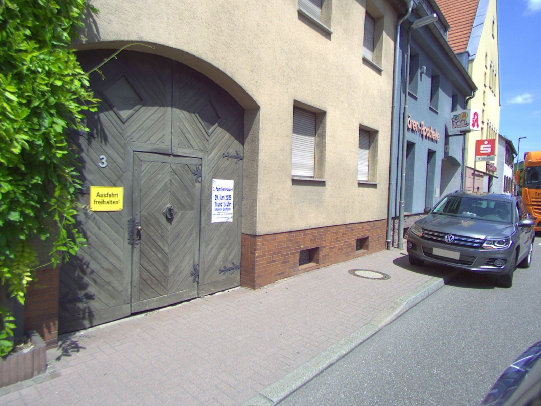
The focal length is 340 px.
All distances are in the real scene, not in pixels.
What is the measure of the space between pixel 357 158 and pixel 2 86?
6.49m

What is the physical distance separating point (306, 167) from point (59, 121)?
4494 mm

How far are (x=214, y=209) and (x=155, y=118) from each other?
1.47 metres

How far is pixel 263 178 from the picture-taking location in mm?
5042

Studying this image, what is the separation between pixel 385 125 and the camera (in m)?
8.60

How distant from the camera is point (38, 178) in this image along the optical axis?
2.44 metres

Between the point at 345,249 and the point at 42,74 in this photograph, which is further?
the point at 345,249

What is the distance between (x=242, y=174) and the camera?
202 inches

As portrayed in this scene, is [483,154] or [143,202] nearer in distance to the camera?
[143,202]

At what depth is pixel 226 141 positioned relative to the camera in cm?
479

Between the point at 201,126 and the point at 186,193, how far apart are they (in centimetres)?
89

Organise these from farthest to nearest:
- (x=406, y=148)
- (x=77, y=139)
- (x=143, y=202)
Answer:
(x=406, y=148) → (x=143, y=202) → (x=77, y=139)

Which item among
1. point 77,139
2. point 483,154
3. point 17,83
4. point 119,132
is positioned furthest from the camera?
point 483,154

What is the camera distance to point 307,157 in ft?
20.8

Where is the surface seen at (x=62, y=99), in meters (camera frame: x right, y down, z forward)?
(-1.76, -0.83, 2.72)

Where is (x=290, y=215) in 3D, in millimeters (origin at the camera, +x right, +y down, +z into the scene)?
(337, 201, 5629)

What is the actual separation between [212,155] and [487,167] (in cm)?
2176

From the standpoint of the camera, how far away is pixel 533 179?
16028 mm

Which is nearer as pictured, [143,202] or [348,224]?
[143,202]

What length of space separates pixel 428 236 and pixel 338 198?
6.05ft

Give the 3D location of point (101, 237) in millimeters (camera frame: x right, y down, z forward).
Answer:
(-1807, 359, 3506)

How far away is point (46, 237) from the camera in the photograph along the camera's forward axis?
2.79m

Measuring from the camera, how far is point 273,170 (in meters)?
5.21
